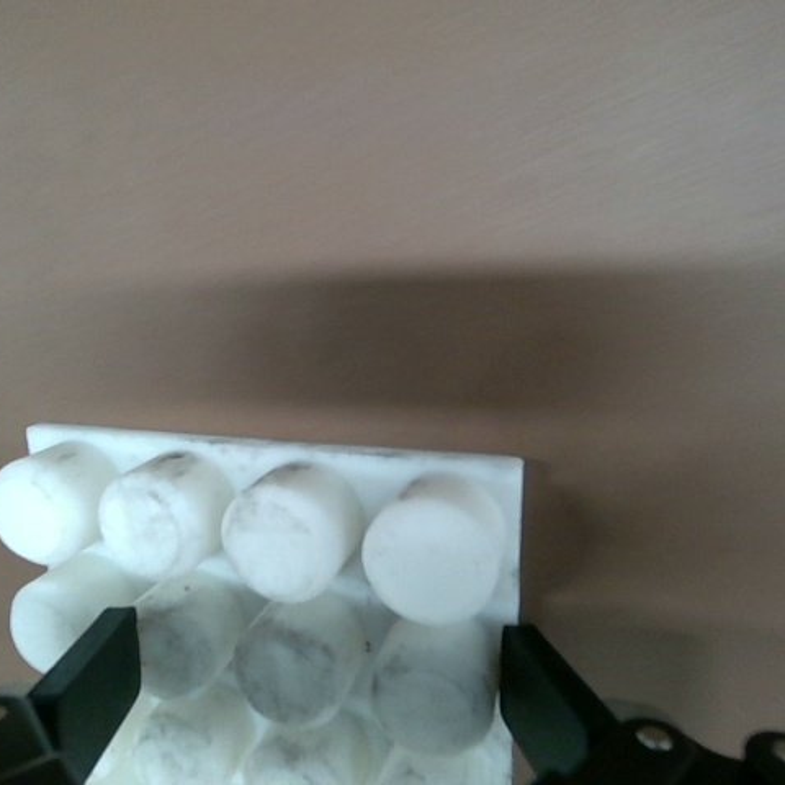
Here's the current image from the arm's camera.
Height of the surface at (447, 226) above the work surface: 0 cm.
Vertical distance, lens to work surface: 13 cm.
